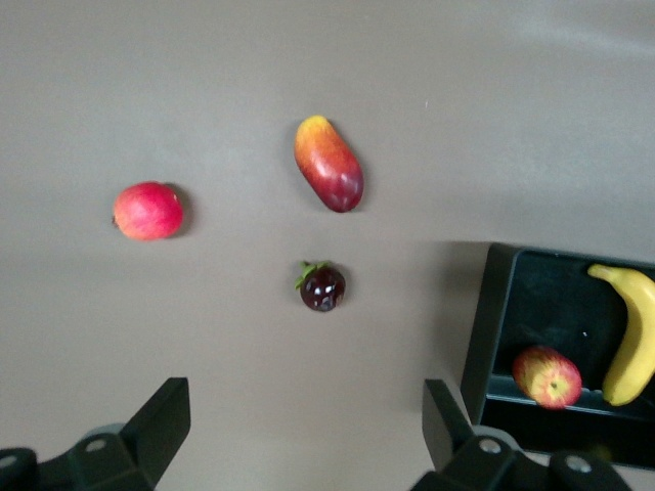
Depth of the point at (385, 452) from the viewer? 23.2in
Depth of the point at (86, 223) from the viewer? 21.7in
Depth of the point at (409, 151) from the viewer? 20.0in
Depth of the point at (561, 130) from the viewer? 19.5in
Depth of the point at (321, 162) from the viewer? 18.2in
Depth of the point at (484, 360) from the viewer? 18.8in
